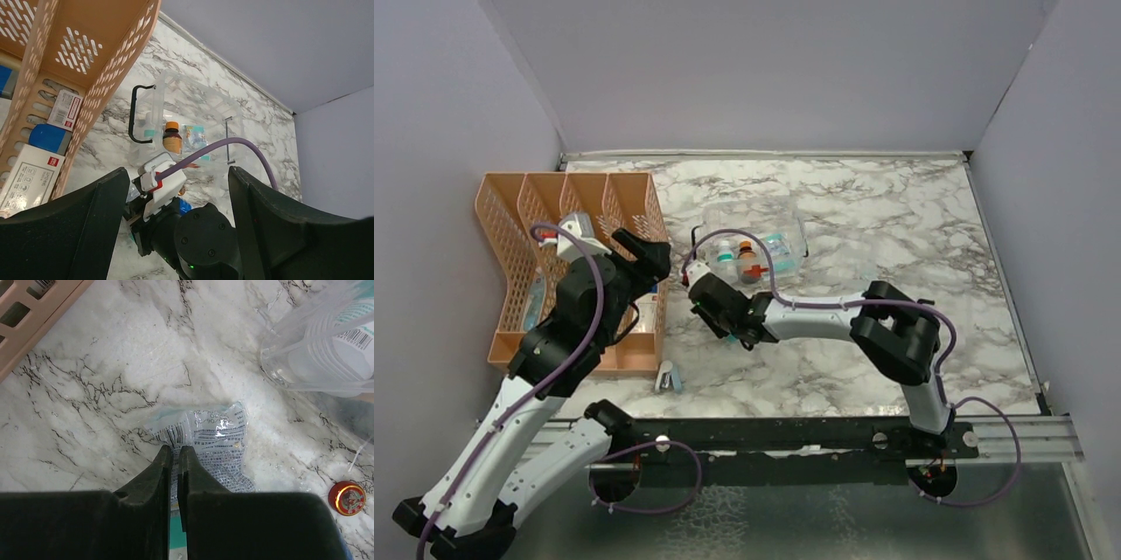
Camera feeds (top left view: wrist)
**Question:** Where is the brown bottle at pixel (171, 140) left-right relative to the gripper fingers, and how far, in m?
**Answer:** Looks like 0.027m to the left.

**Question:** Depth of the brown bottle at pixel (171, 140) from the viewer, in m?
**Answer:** Looks like 0.475m.

